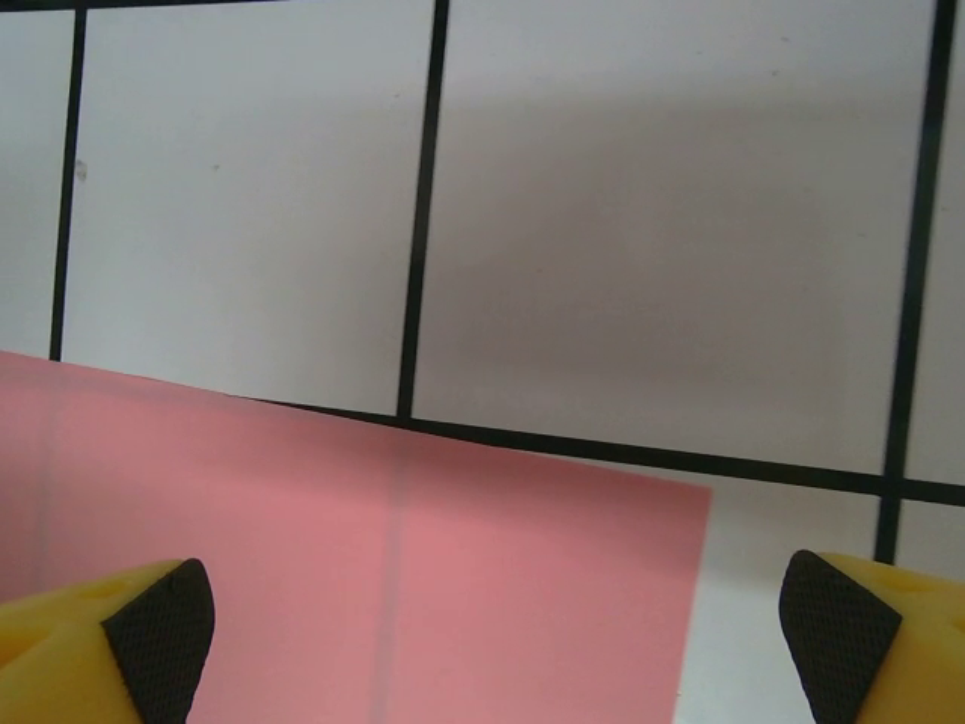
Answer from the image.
Give me the fingertip distance to the sheet at (379, 573). Report lengths in cm.
=> 5
